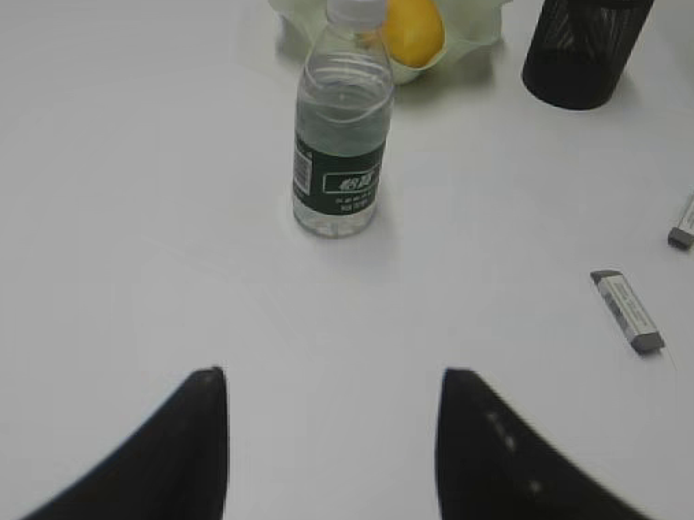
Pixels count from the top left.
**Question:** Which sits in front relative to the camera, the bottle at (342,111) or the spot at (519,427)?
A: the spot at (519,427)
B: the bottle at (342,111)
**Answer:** A

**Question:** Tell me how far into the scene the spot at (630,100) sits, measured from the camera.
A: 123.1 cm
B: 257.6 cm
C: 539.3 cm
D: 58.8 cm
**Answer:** D

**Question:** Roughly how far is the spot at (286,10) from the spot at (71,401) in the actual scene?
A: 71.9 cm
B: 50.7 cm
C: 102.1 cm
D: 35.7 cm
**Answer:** D

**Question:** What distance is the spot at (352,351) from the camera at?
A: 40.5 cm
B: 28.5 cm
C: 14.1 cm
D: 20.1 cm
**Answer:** A

